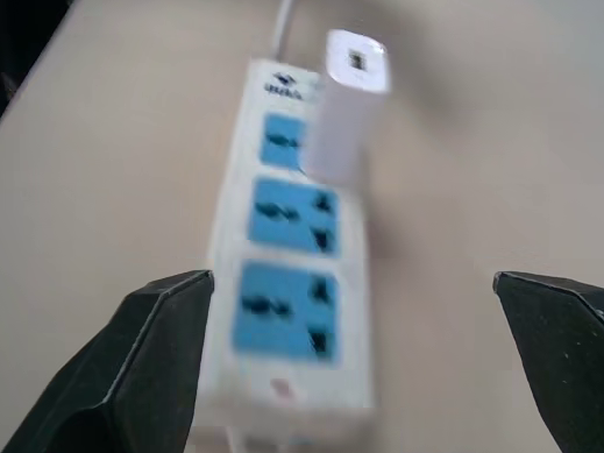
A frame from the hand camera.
From where the camera is, is pixel (378, 84) the more distant one compared to pixel (497, 289)? Yes or no?

Yes

Tell me how far it is between pixel (72, 18) and pixel (378, 84). I need it in millimetres. Leave out the unit.

212

Tell which is farther away: pixel (72, 18) or pixel (535, 391).

pixel (72, 18)

How far are pixel (571, 359) and pixel (100, 341) from each other? I need it in millimetres. Leave out the unit.

74

Quick one: depth of pixel (571, 359)? I need it in millimetres. Leave out the unit.

73

Need depth of pixel (525, 289) from the camera. I need it in millimetres. Leave out the unit.

88

What distance separates pixel (535, 391) from pixel (497, 289)? I need it in millimetres. Leave out the unit.

24

does pixel (100, 341) exceed 50 mm in distance from the camera
Yes or no?

Yes

